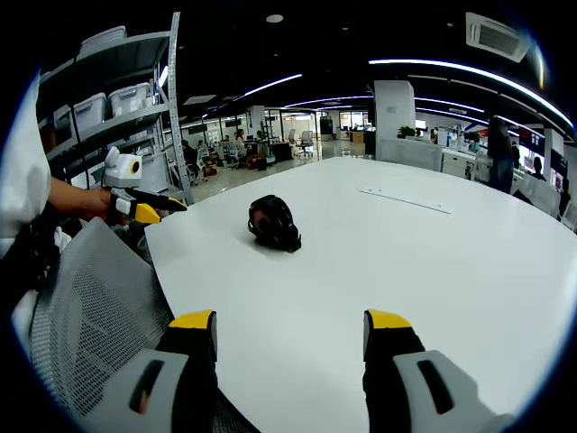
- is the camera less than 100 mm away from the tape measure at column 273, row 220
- No.
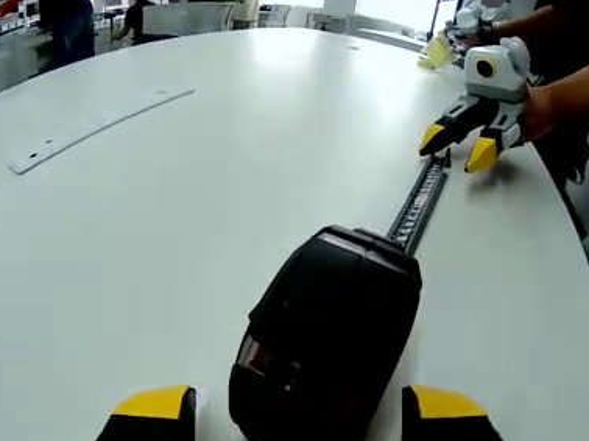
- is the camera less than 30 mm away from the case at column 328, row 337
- No.
